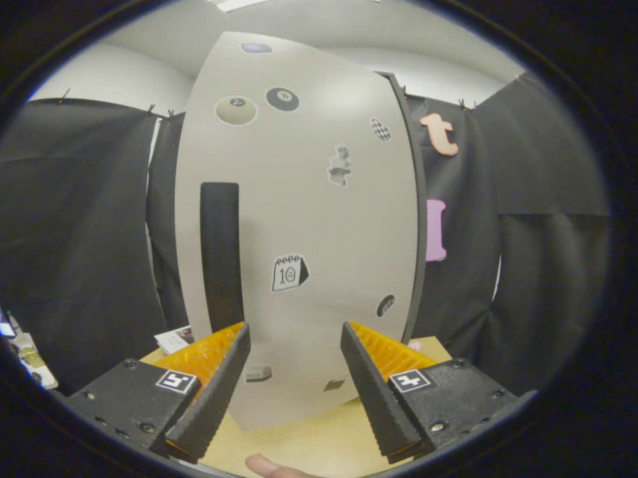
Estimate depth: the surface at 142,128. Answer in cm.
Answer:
Around 70.4 centimetres.
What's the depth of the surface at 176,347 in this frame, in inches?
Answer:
Around 19.6 inches.
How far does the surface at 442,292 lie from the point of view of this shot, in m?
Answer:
Around 0.878 metres.
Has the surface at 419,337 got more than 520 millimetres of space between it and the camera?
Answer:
Yep.
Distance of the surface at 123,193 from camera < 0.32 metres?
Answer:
Nope.
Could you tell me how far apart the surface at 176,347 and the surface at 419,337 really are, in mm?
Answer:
Around 1087 millimetres.
